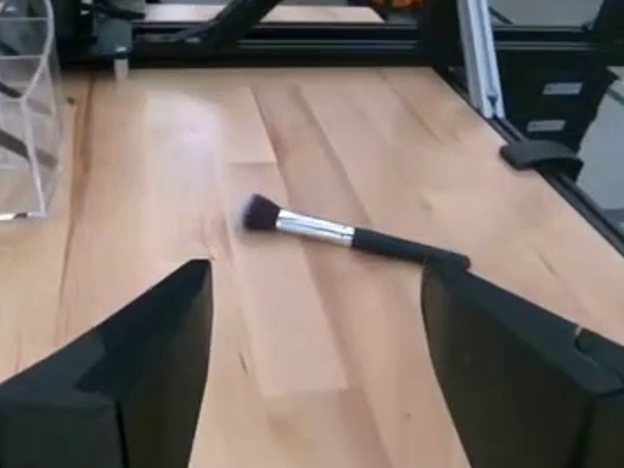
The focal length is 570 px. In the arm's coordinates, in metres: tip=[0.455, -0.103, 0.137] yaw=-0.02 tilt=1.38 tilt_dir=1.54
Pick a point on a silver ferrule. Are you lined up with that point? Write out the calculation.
Silver ferrule: pixel (292, 222)
Going straight down, the gripper lands: below the image
Error right in the image: about 0.013 m
Error up in the image: about 0.198 m
Image right, in the arm's axes = (cos(yaw), sin(yaw)) = (cos(-0.02), sin(-0.02)) = (1.000, -0.020)
Image up, in the arm's axes = (-sin(yaw), cos(yaw)) = (0.020, 1.000)
Move = error right * image right + error up * image up = 0.013 * (1.000, -0.020) + 0.198 * (0.020, 1.000) = (0.017, 0.198) m
Goal = tip + move = (0.455, -0.103) + (0.017, 0.198) = (0.472, 0.095) m
Distance to move = sqrt(0.017^2 + 0.198^2) = 0.199 m
Lined up (within 0.02 m)? 0.199 >= 0.02, so no
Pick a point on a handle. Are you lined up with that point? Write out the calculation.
Handle: pixel (374, 243)
Going straight down, the gripper lands: below the image
Error right in the image: about 0.060 m
Error up in the image: about 0.184 m
Image right, in the arm's axes = (cos(yaw), sin(yaw)) = (cos(-0.02), sin(-0.02)) = (1.000, -0.020)
Image up, in the arm's axes = (-sin(yaw), cos(yaw)) = (0.020, 1.000)
Move = error right * image right + error up * image up = 0.060 * (1.000, -0.020) + 0.184 * (0.020, 1.000) = (0.064, 0.183) m
Goal = tip + move = (0.455, -0.103) + (0.064, 0.183) = (0.519, 0.080) m
Distance to move = sqrt(0.064^2 + 0.183^2) = 0.194 m
Lined up (within 0.02 m)? 0.194 >= 0.02, so no
